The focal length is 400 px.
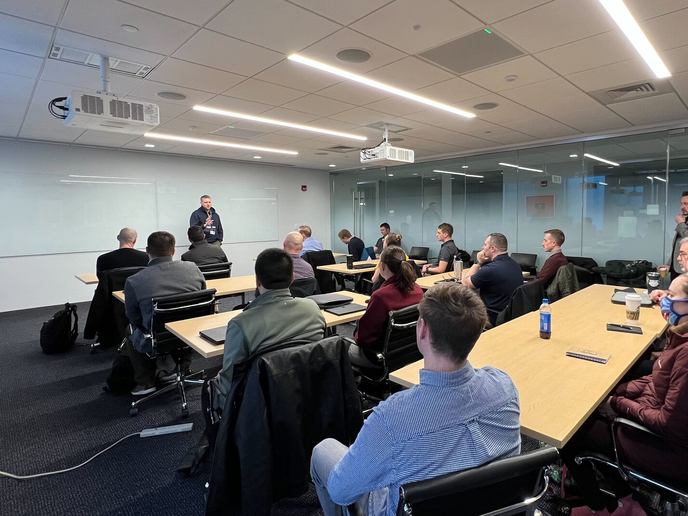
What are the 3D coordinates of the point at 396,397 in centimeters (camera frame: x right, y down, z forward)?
(14, 36, 105)

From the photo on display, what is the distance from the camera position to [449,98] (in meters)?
4.22

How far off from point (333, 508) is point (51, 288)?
26.0ft

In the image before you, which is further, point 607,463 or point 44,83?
point 44,83

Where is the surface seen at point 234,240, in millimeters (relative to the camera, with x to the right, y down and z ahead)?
(-2451, -442, 9427)

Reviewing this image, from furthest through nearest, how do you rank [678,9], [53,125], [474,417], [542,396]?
[53,125]
[678,9]
[542,396]
[474,417]

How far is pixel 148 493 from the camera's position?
2.36 metres

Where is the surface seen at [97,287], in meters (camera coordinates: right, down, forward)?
(-2.43, 0.28, 4.28)

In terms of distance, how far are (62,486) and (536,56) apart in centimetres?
433

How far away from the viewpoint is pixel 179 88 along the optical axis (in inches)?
162

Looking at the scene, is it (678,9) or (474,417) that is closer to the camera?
(474,417)

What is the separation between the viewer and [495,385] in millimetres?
1098

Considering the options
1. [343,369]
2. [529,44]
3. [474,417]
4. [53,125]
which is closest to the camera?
[474,417]

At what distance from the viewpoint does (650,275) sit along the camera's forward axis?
310 cm

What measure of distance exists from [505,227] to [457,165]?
182 centimetres

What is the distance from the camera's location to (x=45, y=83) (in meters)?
4.10

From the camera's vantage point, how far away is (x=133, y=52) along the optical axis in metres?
3.24

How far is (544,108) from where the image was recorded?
456 cm

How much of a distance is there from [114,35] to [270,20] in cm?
120

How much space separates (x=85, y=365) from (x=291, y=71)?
3583 mm

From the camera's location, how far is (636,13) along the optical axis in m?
2.28

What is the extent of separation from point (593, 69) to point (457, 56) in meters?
1.31

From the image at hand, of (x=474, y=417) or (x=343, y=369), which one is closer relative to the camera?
(x=474, y=417)
